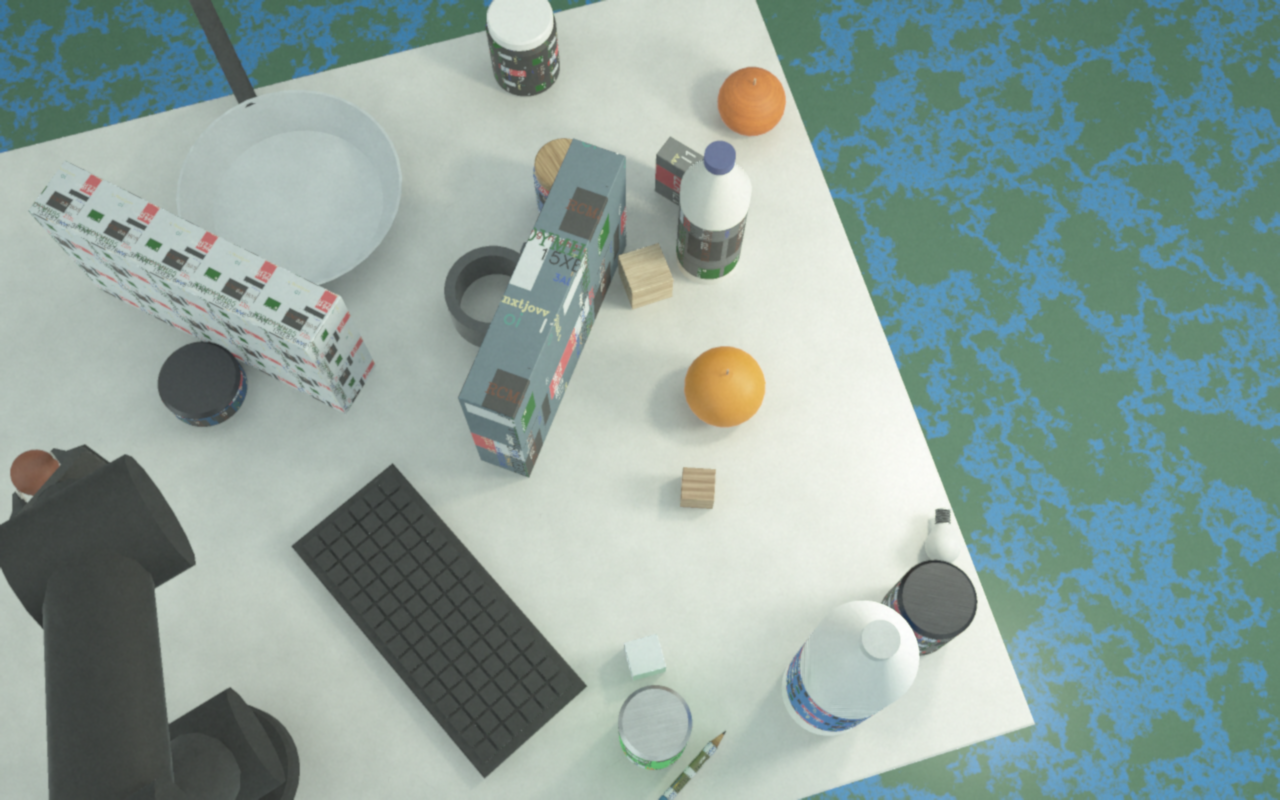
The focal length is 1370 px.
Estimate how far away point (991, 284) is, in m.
2.192
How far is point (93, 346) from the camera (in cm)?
144.7
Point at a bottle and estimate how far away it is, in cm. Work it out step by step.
Pixel: (850, 668)
Opposite edges: (819, 625), (877, 712)
Apparent size = √((877 − 819)² + (712 − 625)²) = 105 px
Physical size ≈ 8.3 cm
Distance from the camera = focal length × physical size / apparent size = 1370 × 8.3 / 105 = 108.3 cm
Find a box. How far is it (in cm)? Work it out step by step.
Pixel: (207, 286)
Opposite edges: (36, 199), (372, 370)
Apparent size = √((372 − 36)² + (370 − 199)²) = 377 px
Physical size ≈ 35.6 cm
Distance from the camera = focal length × physical size / apparent size = 1370 × 35.6 / 377 = 129.4 cm
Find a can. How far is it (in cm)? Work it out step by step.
Pixel: (934, 603)
Opposite edges: (910, 569), (958, 635)
Apparent size = √((958 − 910)² + (635 − 569)²) = 82 px
Physical size ≈ 7.3 cm
Distance from the camera = focal length × physical size / apparent size = 1370 × 7.3 / 82 = 122.0 cm
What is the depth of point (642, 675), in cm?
131.8
